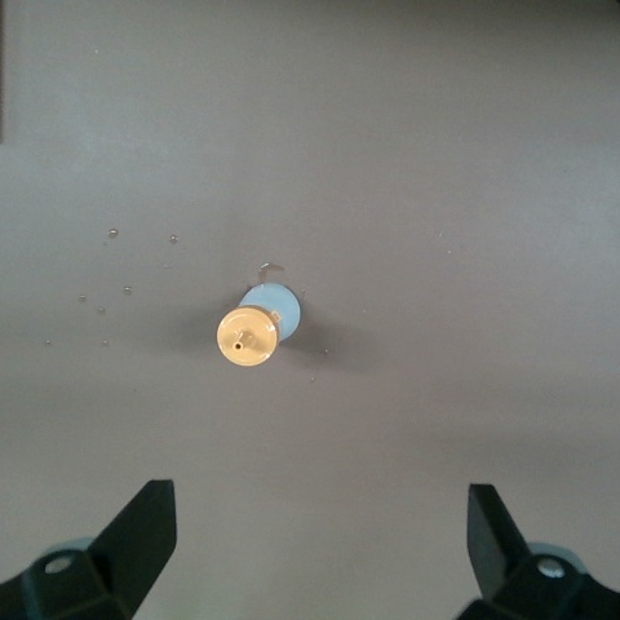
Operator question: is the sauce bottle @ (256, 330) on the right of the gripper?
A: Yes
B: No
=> B
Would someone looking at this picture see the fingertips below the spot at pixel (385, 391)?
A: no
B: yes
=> B
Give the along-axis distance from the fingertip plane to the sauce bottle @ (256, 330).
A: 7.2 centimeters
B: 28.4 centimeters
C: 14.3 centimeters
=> B
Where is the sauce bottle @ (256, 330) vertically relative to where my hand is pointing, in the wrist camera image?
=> up by 1.1 centimeters
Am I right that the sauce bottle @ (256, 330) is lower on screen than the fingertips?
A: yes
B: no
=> B
